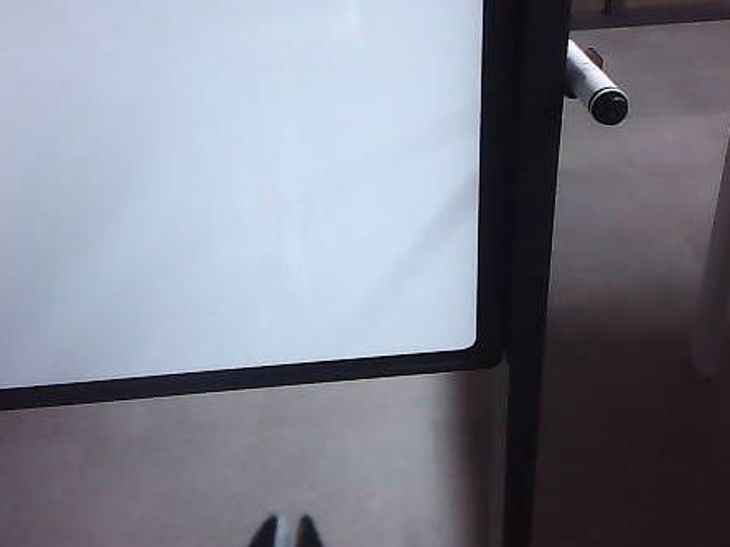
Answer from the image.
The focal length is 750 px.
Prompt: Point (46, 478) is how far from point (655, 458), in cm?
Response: around 104.2 cm

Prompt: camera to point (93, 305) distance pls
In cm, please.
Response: around 42.9 cm

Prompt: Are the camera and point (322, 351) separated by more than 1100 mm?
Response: no

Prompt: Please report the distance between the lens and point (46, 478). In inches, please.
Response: around 52.8 in

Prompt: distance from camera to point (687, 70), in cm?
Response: around 270.0 cm

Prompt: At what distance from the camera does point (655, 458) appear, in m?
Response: around 1.264 m

